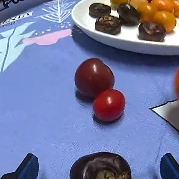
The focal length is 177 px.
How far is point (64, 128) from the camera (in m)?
0.166
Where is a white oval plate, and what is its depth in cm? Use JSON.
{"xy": [158, 47], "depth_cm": 18.3}
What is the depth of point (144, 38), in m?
0.227
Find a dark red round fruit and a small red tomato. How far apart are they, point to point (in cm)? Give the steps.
Dark red round fruit: pixel (94, 77), depth ≈ 16.2 cm
Small red tomato: pixel (109, 104), depth ≈ 15.3 cm
Difference across the image ≈ 2.9 cm
Depth difference = 16.2 − 15.3 = 0.9 cm
Total distance = √(difference across the image² + depth difference²) = √(2.9² + 0.9²) = 3.0 cm
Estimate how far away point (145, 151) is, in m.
0.146
